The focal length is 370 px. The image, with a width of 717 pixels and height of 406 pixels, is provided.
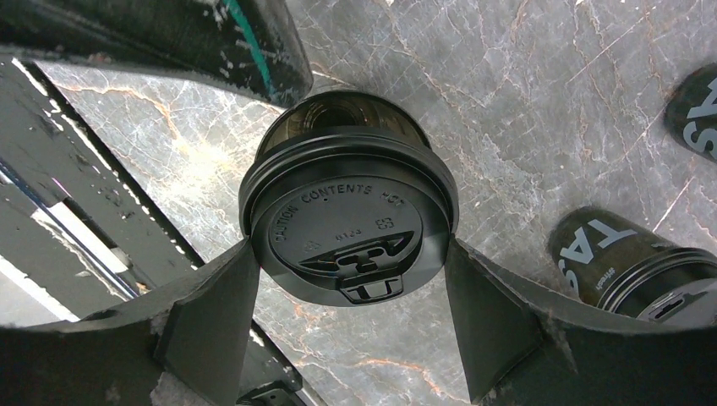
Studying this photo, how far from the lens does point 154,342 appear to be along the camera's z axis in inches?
2.67

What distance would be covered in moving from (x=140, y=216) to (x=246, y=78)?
23.4cm

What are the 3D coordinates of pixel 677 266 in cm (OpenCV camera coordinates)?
(20.4, 4.0, 23.0)

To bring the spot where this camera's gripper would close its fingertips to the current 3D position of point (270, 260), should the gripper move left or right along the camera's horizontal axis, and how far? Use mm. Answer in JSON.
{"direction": "left", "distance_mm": 31}

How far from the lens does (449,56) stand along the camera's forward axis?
24.7cm

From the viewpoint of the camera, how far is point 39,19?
0.07 metres

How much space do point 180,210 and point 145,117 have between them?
0.07 meters

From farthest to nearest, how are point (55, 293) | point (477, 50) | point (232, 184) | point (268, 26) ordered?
point (55, 293) > point (232, 184) > point (477, 50) > point (268, 26)

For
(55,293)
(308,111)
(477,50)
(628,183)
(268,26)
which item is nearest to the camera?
(268,26)

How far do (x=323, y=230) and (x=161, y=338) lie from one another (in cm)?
7.0

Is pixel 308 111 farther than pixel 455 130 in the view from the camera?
No

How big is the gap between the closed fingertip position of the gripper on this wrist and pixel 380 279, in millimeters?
19

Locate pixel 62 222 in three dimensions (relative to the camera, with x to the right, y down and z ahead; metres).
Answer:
(-0.219, 0.013, 0.270)

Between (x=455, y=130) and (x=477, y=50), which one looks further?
(x=455, y=130)

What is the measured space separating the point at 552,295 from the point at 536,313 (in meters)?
0.02

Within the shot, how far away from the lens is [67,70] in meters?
0.23

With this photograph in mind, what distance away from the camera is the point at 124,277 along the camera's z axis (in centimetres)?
29.9

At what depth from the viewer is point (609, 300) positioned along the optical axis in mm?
246

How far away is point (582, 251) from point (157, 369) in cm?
30.3

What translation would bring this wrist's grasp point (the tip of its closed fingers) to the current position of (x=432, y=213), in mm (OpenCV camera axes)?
(29, -13, -18)

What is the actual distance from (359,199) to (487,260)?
45mm

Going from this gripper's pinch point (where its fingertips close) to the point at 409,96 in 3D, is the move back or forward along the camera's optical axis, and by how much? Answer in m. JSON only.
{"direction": "forward", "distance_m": 0.108}

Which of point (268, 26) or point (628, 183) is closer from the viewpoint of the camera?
point (268, 26)

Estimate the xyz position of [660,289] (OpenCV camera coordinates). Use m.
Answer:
(0.190, 0.053, 0.227)

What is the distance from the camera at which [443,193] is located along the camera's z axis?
13.3 centimetres

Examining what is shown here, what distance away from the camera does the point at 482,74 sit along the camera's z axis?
10.05 inches

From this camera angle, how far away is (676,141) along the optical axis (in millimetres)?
300
